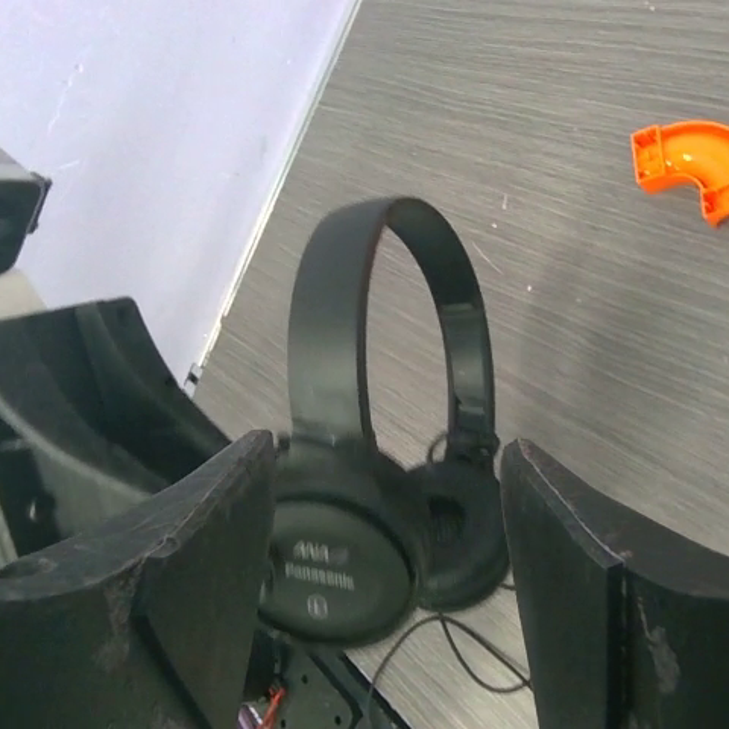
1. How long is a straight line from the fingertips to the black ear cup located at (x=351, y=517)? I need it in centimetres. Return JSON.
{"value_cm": 5.3}
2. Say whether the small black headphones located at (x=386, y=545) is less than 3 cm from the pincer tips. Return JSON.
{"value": false}
